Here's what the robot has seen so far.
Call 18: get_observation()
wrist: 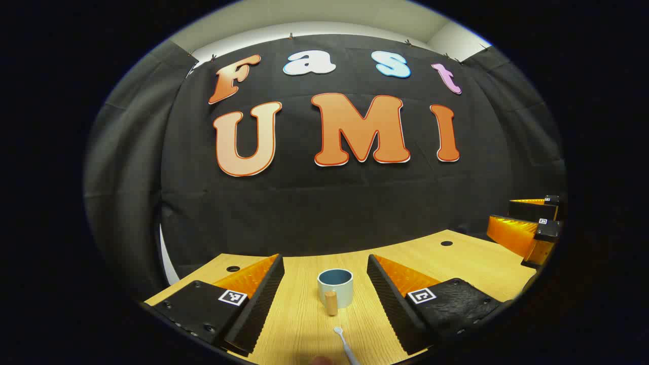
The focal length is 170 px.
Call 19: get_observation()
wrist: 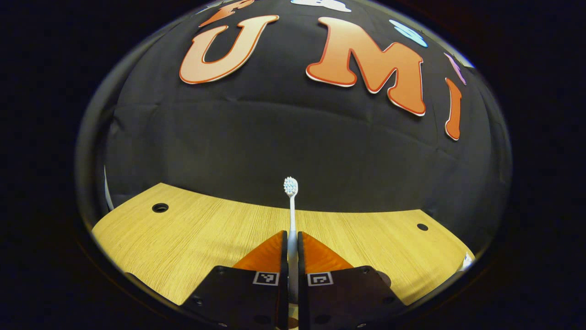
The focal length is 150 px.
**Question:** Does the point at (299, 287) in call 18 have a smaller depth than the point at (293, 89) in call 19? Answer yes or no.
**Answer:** no

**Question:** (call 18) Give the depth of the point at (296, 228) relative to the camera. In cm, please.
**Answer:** 63.7 cm

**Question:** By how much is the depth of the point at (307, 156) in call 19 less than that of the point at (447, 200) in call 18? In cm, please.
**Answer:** 23.7 cm

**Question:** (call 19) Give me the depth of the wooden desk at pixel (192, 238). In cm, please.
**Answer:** 24.5 cm

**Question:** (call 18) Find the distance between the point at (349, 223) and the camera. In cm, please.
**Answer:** 63.8 cm

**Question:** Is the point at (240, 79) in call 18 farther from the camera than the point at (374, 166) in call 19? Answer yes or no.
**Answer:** yes

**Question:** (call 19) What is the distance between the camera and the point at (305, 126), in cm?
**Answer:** 35.6 cm

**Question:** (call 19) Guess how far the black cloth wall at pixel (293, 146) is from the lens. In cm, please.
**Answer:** 37.7 cm

